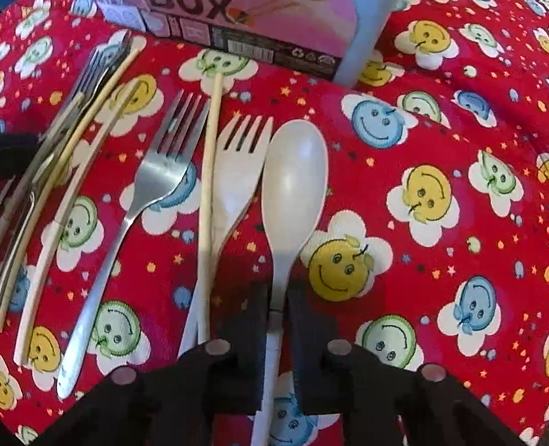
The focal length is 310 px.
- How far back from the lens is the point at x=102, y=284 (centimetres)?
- around 12.6 cm
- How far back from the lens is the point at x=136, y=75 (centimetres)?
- around 14.6 cm
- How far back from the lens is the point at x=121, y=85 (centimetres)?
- around 14.6 cm
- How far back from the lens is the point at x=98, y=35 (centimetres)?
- around 15.3 cm
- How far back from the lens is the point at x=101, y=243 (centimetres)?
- around 13.0 cm
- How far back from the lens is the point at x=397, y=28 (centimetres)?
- around 15.5 cm
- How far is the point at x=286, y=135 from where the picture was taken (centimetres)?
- around 13.0 cm
